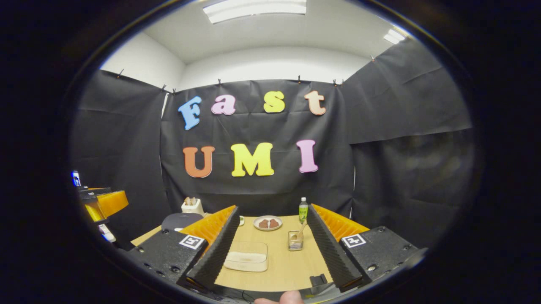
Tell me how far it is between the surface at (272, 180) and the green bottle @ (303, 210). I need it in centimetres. 39.1 centimetres.
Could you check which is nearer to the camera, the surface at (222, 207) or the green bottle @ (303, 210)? The green bottle @ (303, 210).
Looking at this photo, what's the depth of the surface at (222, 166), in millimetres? 1079 millimetres.
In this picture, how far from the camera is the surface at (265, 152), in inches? 44.3 inches.
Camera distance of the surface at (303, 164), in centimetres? 109.2 centimetres.
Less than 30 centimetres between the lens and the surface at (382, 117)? No.
